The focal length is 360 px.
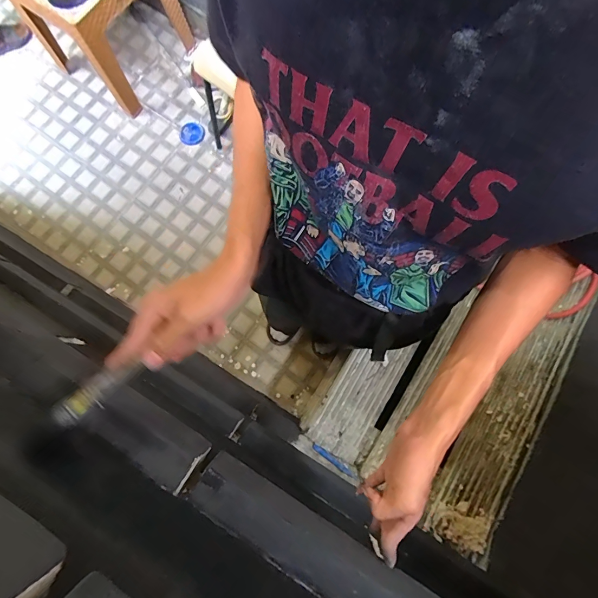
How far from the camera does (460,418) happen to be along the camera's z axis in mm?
361

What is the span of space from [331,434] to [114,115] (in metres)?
1.79

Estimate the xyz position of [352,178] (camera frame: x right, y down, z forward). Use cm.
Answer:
(3.8, -8.6, 25.9)

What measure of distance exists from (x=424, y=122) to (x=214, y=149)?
1.65 m

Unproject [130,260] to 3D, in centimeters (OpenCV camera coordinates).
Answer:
(-71.8, -16.2, 154.6)

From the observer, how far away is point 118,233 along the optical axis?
1575 millimetres

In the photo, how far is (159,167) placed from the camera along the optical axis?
1.67 metres

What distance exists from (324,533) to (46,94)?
87.46 inches

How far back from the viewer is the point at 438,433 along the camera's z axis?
36.0cm

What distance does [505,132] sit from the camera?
186 mm

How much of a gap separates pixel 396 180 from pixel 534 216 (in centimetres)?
8.6

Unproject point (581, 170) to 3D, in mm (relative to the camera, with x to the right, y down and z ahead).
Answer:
(145, -66, 186)

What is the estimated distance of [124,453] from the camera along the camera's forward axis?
14.84 inches

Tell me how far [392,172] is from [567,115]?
0.10m

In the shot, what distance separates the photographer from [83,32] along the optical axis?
1335mm

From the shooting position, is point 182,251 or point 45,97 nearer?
point 182,251

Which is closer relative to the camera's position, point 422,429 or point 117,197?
point 422,429

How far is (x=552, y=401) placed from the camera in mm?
862

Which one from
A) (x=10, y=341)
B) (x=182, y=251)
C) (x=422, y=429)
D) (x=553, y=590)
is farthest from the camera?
(x=182, y=251)

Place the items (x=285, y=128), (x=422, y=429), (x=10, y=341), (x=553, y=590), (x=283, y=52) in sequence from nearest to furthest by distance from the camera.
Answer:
(x=283, y=52) → (x=285, y=128) → (x=422, y=429) → (x=10, y=341) → (x=553, y=590)

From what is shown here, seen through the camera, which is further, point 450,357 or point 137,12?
point 137,12

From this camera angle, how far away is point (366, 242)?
30.0cm

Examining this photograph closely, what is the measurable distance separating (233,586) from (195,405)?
0.42 m
